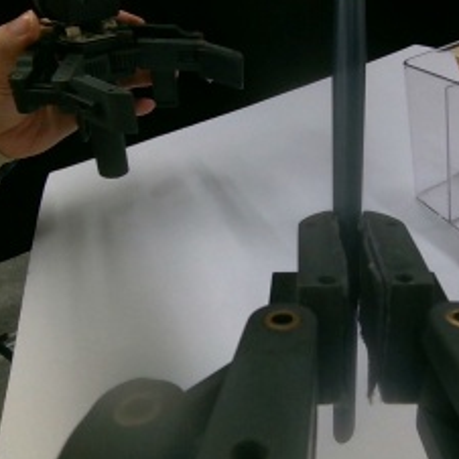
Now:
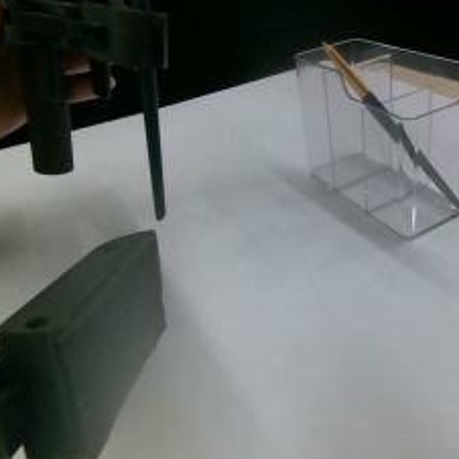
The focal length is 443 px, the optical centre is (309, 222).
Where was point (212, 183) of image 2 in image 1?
[300, 208]
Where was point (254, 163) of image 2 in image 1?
hidden
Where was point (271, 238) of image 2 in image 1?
hidden
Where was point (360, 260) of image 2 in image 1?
out of view
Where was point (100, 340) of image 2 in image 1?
on the gripper
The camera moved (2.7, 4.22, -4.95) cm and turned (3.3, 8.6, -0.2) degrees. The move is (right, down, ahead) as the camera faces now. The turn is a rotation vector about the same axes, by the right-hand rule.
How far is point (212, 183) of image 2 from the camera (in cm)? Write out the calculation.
Match in image 1: (300, 208)
Lens distortion: small
With the camera's turn undone = (300, 208) rotated by (-3.3, -8.6, 0.2) degrees = (233, 233)
Parallax in y = 233 − 183 = 50 px
Pixels from centre = 233 − 222 = 11 px
Depth = (focal length × move down − pixels from centre × move ahead) / parallax = (443 × 4.22 − 11 × (-4.95)) / 50 = (1869.46 − (-54.45)) / 50 = 1923.91 / 50 = 38.5 cm
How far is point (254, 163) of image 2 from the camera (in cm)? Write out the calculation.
Match in image 1: hidden, so can't triangulate
Estimated depth ≈ 40.9 cm
